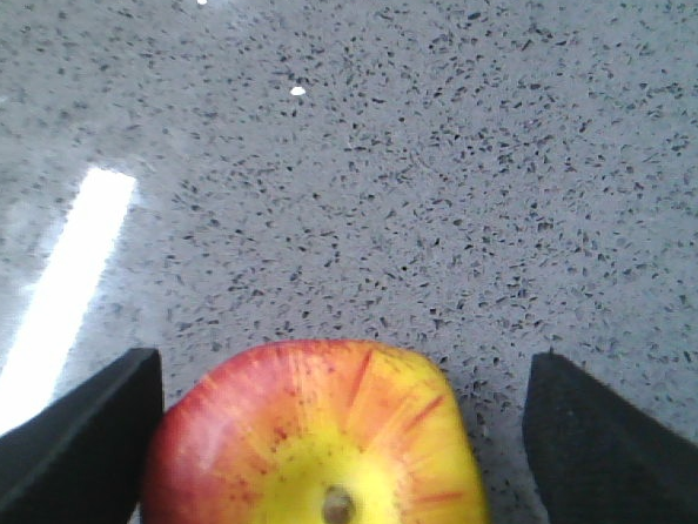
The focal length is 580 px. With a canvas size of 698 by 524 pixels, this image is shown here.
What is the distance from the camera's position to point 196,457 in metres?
0.105

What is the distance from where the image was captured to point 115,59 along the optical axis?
0.200 meters

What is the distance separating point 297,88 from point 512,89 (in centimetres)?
7.4

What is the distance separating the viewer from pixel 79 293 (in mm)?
178

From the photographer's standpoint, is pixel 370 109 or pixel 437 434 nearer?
pixel 437 434

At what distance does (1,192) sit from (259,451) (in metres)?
0.137

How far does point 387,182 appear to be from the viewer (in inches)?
7.46

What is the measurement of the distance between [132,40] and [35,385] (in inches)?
4.67

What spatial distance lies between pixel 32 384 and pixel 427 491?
0.125m

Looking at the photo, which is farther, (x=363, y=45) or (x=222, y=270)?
(x=363, y=45)

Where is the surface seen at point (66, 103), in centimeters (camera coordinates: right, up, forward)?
(-9.5, 5.3, 19.5)

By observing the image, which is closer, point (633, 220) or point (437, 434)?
point (437, 434)

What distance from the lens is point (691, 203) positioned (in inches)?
7.46

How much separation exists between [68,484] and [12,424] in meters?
0.103

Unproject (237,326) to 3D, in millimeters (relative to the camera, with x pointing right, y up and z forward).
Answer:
(-33, -19, 176)

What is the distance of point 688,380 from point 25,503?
0.173 m

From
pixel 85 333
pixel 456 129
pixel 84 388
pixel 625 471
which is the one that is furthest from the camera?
pixel 456 129

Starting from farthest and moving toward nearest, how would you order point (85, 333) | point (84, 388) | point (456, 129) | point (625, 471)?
point (456, 129)
point (85, 333)
point (84, 388)
point (625, 471)

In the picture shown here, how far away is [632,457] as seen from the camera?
7.7cm

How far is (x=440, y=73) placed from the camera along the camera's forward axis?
7.91 inches

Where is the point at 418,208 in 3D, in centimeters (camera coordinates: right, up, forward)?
(2.3, 1.7, 18.7)

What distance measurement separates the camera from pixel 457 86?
200mm

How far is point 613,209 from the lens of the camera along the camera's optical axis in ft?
0.619
